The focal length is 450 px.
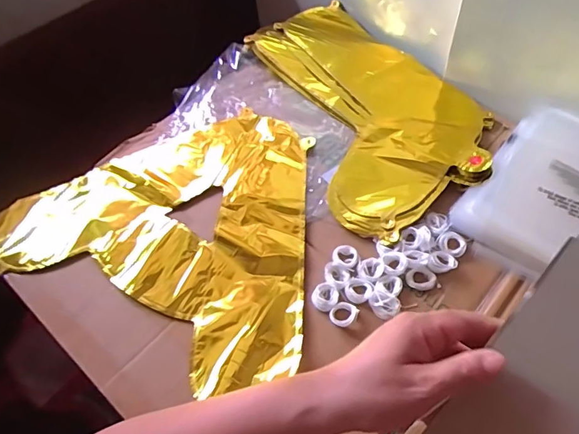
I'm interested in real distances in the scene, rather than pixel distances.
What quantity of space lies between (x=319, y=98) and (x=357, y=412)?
0.47 m

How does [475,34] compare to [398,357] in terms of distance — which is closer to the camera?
[398,357]

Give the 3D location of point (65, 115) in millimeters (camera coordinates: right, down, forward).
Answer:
(-477, -217, 1021)

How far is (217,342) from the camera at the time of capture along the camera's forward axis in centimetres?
45.0

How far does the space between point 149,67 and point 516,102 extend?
2.947ft

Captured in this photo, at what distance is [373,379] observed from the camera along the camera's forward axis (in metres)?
0.27

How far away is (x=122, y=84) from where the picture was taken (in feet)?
3.63

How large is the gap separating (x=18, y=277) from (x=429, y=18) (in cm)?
67.5

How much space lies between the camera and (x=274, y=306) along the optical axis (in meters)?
0.47

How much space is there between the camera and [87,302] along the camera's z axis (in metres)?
0.51

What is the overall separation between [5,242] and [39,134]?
0.52 m

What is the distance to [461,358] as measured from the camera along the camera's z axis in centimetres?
27.2

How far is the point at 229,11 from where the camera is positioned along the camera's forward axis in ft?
4.41

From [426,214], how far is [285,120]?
0.785ft

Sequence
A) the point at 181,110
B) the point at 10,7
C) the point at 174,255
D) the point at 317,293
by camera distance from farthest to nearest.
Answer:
the point at 10,7 → the point at 181,110 → the point at 174,255 → the point at 317,293

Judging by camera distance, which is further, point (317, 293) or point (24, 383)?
point (24, 383)

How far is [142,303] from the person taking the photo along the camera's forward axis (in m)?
0.49

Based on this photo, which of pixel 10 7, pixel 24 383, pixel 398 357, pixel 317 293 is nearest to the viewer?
pixel 398 357

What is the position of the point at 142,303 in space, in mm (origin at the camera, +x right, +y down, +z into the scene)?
(-155, 92, 489)

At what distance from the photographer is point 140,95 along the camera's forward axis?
118.9 cm

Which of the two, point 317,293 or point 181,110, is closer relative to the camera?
point 317,293

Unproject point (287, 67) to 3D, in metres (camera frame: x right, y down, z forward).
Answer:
(-0.001, -0.220, 0.680)

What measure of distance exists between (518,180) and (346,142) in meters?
0.22
